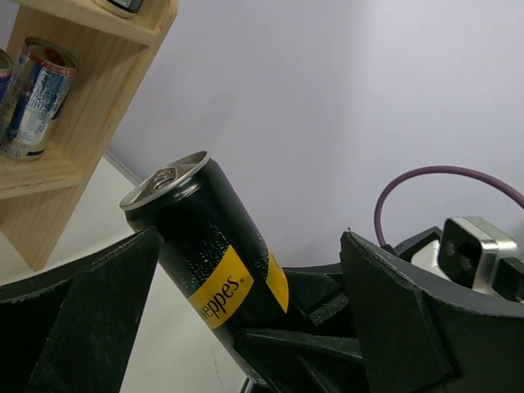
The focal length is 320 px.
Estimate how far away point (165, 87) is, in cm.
80.6
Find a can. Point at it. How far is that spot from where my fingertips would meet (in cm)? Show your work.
Where the fingertips would meet: pixel (248, 236), depth ~ 14.9 cm
Can: pixel (208, 246), depth ~ 15.8 cm
Forward = object depth - fingertip depth = 15.8 - 14.9 = 0.9 cm
Right of the fingertips ~ -2.0 cm
Down from the fingertips ~ 0.6 cm
Straight-line distance = sqrt(forward**2 + right**2 + down**2) = sqrt(0.9**2 + (-2.0)**2 + 0.6**2) = 2.3 cm
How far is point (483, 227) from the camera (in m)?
0.209
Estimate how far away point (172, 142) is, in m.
0.848
